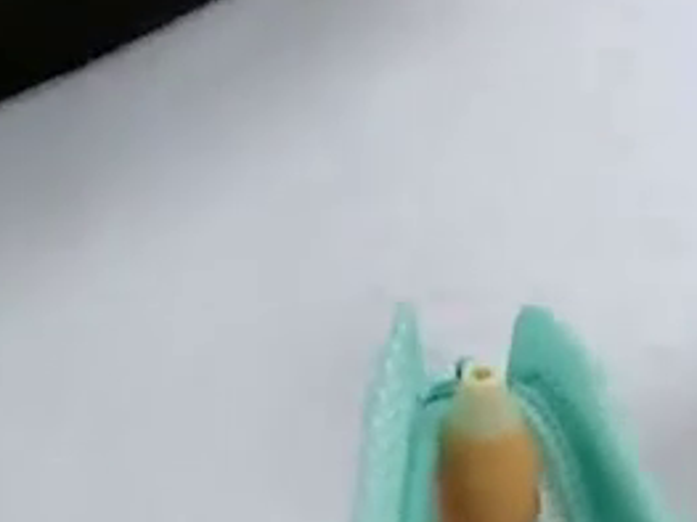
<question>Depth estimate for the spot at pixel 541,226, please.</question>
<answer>0.351 meters</answer>
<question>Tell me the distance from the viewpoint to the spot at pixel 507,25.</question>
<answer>0.390 meters</answer>
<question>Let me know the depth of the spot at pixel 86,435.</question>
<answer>0.331 meters</answer>
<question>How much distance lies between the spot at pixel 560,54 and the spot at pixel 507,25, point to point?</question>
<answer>0.020 meters</answer>
